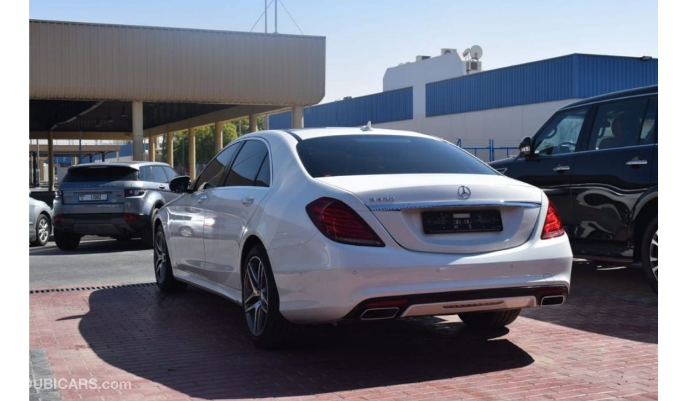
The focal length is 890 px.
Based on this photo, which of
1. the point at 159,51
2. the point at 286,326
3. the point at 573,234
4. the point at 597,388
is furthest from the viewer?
the point at 159,51

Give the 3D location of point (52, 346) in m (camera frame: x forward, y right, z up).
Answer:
(6.51, -2.13, -1.07)

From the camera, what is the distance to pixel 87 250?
15.2m

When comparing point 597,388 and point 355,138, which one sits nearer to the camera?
point 597,388

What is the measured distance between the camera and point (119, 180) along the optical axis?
14.8 m

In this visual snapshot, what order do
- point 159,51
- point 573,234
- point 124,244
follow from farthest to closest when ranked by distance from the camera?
1. point 159,51
2. point 124,244
3. point 573,234

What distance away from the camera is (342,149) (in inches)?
251

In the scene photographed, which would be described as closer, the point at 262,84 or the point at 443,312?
the point at 443,312

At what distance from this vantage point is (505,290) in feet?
18.0

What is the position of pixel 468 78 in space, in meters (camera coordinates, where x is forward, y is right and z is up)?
(52.56, 7.41, 7.21)

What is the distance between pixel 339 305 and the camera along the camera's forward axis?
17.4ft

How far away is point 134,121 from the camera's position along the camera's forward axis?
31.8m

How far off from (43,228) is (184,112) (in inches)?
1192

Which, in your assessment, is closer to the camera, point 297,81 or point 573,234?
point 573,234

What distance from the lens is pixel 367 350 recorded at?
243 inches

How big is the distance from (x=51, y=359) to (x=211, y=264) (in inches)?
63.3

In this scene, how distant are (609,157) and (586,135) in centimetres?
60

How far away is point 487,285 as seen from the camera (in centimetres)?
542

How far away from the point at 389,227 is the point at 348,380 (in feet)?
3.11

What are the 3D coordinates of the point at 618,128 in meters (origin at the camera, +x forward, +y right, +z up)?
(8.95, 2.77, 0.73)

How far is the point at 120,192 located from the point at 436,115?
42505mm

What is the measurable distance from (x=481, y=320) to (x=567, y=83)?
3977 cm

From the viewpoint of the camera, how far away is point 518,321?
7.27 metres
